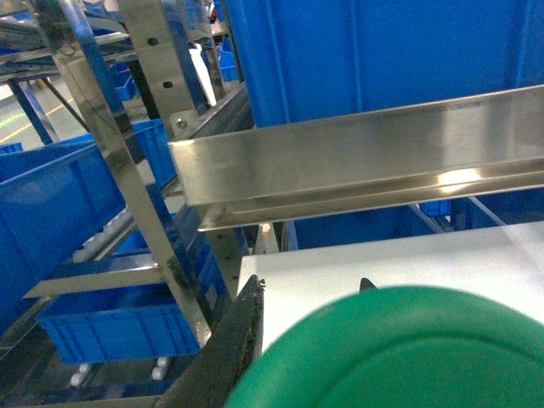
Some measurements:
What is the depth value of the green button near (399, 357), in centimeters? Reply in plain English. Seen from the camera, the green button near (399, 357) lies at a depth of 5.5 cm.
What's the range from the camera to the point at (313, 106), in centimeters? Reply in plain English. From the viewpoint of this photo, the point at (313, 106) is 32.0 cm away.
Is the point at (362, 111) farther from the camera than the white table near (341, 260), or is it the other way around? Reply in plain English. Of the point at (362, 111) and the white table near (341, 260), the one with the larger depth is the white table near (341, 260).
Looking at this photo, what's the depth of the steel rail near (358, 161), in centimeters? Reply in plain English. The z-distance from the camera to the steel rail near (358, 161) is 32.7 cm.
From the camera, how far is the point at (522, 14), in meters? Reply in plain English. In this image, the depth of the point at (522, 14) is roughly 0.276 m.
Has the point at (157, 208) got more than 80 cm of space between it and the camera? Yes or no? No
